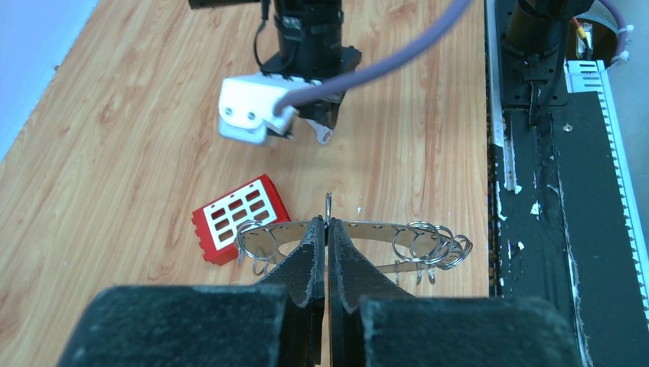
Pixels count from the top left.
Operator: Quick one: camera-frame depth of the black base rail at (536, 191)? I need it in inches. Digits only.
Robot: 13.8
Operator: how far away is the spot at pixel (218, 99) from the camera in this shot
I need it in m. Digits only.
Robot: 0.484
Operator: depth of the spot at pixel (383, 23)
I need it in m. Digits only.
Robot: 0.488
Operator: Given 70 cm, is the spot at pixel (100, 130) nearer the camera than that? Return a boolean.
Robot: true
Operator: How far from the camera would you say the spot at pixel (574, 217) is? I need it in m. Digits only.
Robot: 0.331
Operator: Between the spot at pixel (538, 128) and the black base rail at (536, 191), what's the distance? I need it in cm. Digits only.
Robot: 8.1
